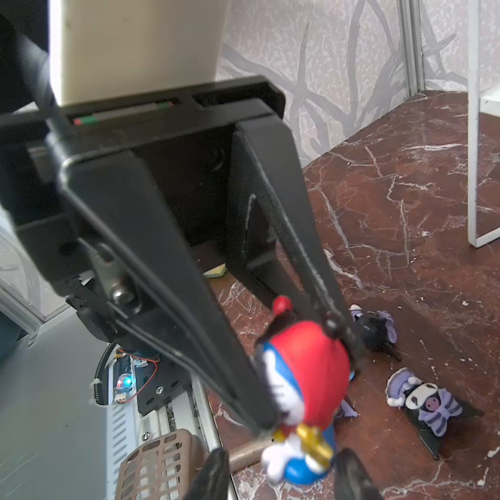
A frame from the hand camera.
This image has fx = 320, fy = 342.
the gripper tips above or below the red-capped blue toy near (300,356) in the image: below
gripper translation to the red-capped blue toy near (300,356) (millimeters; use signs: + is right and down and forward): 7, -32, 5
